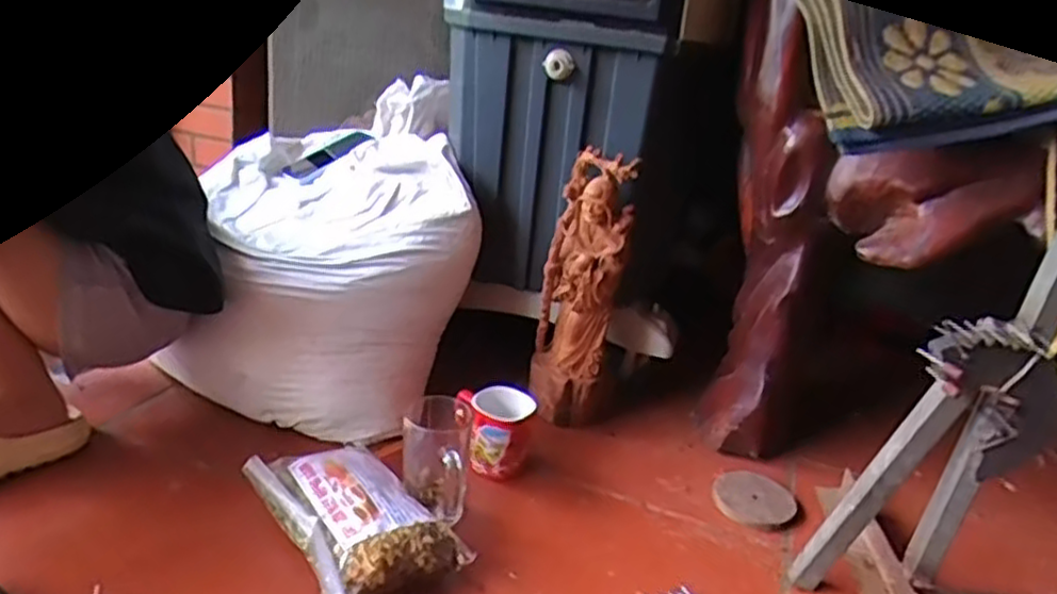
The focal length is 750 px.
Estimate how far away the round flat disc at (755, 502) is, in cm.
93.3
